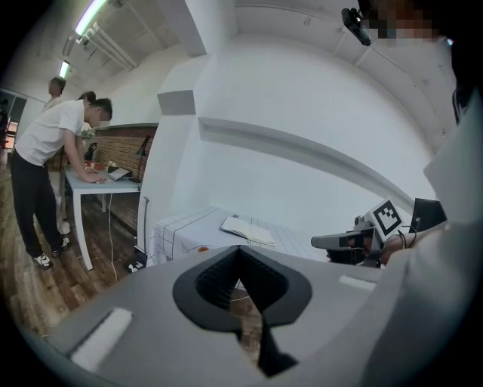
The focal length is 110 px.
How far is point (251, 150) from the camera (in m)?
0.959
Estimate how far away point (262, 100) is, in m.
0.781
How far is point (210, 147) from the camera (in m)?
0.995
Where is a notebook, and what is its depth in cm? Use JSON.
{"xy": [247, 230], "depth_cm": 61.9}
